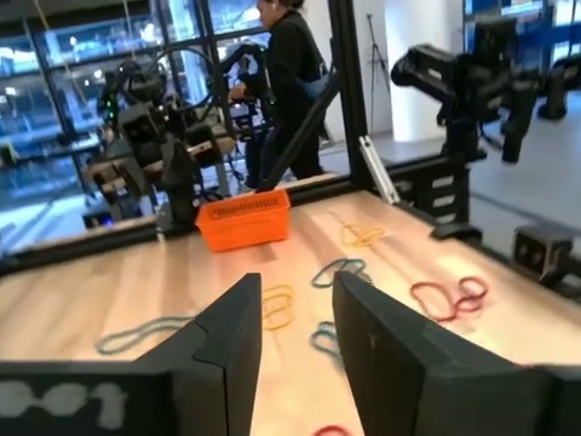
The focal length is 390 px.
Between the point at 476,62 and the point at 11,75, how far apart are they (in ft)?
15.089

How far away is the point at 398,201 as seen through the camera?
719 millimetres

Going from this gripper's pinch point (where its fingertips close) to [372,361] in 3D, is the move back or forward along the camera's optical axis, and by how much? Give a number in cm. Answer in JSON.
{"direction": "back", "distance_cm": 3.1}

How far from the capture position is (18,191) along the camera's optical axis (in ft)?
13.451

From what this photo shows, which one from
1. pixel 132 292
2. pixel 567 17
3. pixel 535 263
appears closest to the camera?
pixel 535 263

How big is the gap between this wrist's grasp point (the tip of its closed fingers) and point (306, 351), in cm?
28.8

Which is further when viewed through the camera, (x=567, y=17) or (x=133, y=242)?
(x=567, y=17)

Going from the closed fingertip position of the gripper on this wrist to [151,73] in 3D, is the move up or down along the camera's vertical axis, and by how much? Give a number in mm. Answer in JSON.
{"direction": "up", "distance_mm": 250}

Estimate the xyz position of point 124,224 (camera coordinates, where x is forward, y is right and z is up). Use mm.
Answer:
(869, -380, -15)

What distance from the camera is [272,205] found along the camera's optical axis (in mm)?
713

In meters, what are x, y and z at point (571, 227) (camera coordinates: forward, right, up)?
(2.334, 1.606, -0.053)

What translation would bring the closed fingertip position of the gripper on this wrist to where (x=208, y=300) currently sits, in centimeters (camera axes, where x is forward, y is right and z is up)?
(38.9, -10.9, -8.7)

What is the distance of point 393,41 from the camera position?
3.886 m

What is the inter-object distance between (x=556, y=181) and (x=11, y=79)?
5.051m

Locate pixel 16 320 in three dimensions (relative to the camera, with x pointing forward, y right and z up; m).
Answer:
(0.528, -0.390, -0.146)

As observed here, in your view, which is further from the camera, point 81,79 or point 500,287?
point 81,79

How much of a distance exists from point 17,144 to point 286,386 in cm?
476.9

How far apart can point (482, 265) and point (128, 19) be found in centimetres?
451.2

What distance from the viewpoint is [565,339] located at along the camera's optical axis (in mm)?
341

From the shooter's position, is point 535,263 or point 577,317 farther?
point 535,263

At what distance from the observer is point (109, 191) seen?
0.568 meters

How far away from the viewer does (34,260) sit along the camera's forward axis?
0.710 meters

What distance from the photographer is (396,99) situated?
13.409 feet

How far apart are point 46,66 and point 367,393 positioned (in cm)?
487.9

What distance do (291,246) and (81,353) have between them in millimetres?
321

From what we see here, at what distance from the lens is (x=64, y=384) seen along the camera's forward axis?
0.111ft

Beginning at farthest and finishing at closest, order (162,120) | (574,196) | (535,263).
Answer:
(574,196) > (162,120) > (535,263)
